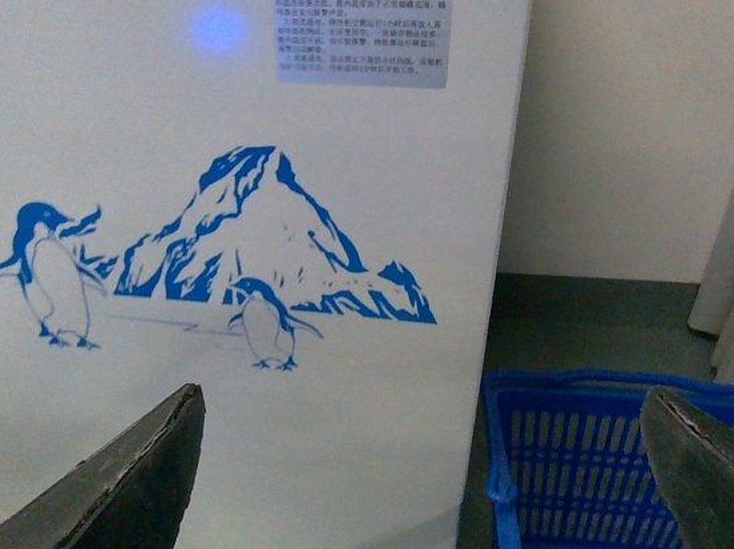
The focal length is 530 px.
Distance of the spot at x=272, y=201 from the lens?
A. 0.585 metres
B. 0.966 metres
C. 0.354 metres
C
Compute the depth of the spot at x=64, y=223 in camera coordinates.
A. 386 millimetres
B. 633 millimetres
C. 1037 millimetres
A
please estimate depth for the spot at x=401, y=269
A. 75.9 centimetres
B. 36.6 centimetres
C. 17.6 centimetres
B
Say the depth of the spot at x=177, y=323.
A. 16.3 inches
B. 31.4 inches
A
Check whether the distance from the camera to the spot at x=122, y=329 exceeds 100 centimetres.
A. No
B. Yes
A
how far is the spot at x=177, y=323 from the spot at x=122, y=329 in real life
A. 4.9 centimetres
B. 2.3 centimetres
A
